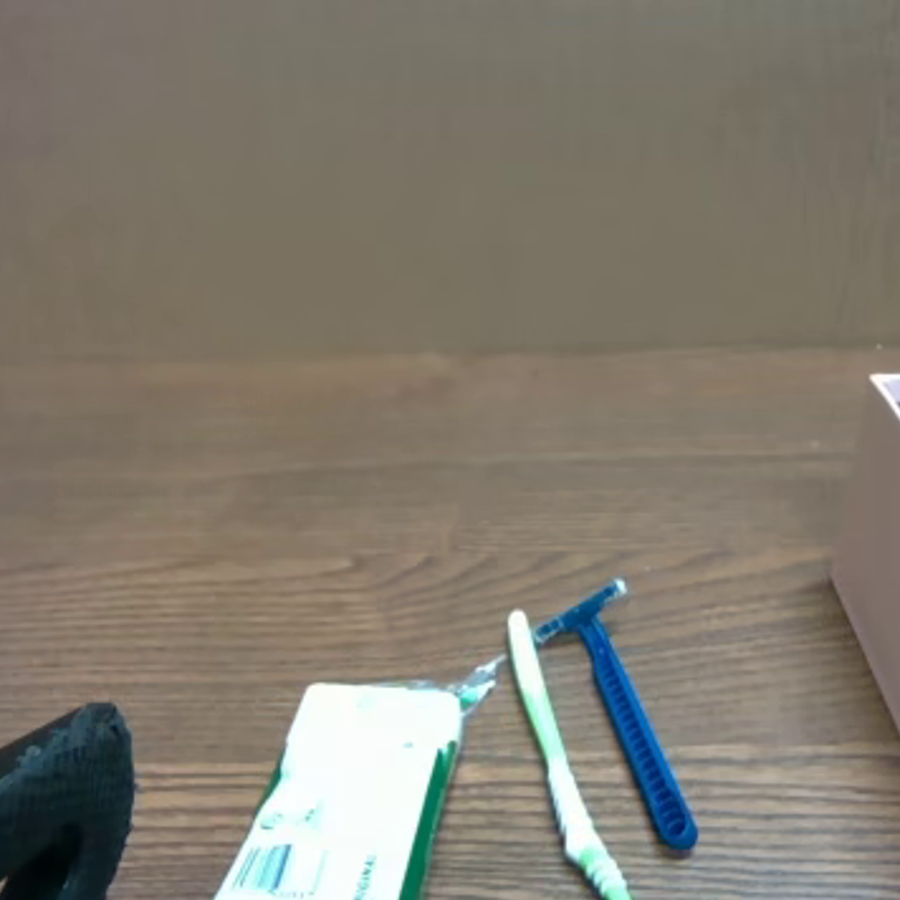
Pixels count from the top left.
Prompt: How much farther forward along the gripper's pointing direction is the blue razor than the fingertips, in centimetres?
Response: Approximately 21.2 cm.

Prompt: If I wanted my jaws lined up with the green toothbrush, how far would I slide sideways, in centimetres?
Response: Right 1.3 cm.

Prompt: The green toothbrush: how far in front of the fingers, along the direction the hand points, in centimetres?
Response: Approximately 10.7 cm.

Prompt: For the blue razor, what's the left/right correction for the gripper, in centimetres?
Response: Right 1.7 cm.

